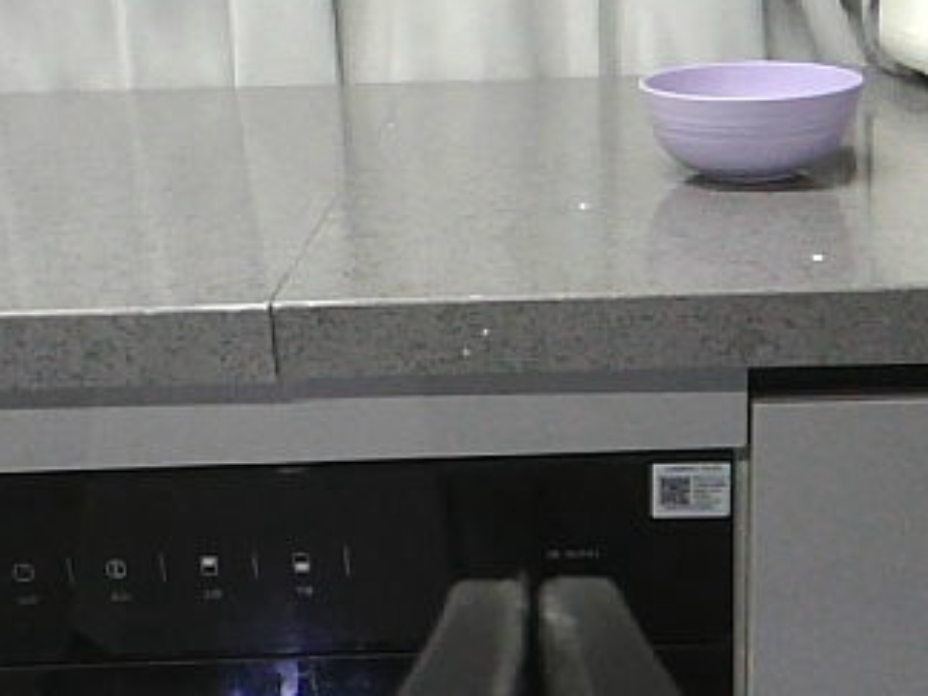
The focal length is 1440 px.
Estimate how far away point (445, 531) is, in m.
0.73
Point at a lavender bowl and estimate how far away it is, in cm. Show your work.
Location: (740, 118)
Endpoints: (651, 121), (849, 121)
Size in pixels = 849 - 651 = 198 px
True size ≈ 11.5 cm
Depth = focal length * true size / size in pixels = 1440 * 11.5 / 198 = 83.6 cm
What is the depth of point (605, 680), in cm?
9.9
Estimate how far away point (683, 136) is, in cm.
84.8
